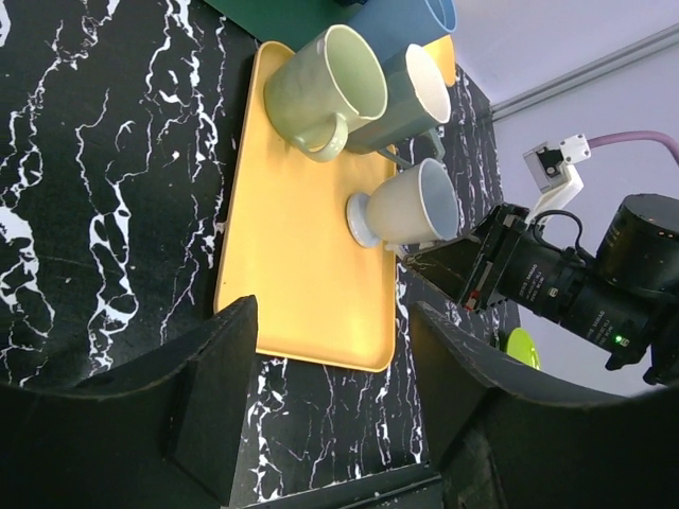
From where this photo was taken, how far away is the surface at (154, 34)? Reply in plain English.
Its depth is about 32.4 centimetres.
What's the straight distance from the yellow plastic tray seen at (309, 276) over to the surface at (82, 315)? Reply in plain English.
Approximately 19.3 centimetres.
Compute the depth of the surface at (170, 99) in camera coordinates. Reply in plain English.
Maybe 32.3 centimetres.
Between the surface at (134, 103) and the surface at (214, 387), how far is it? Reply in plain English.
Straight line: 27.6 centimetres.
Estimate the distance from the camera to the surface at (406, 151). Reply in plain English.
Roughly 59.1 centimetres.
